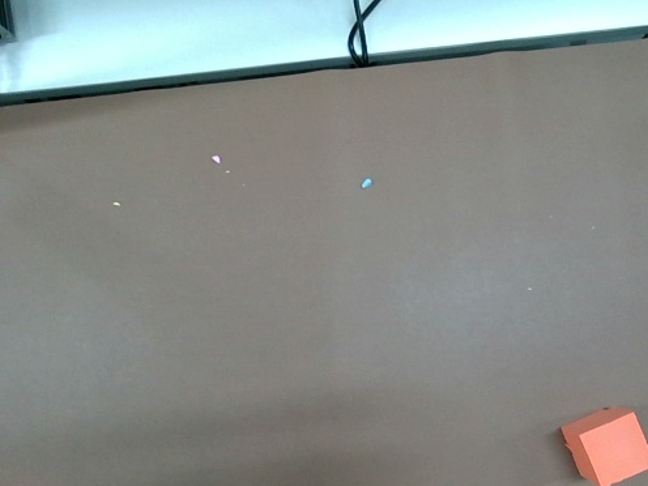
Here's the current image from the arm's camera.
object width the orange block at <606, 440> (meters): 0.073
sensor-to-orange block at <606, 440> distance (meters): 0.507
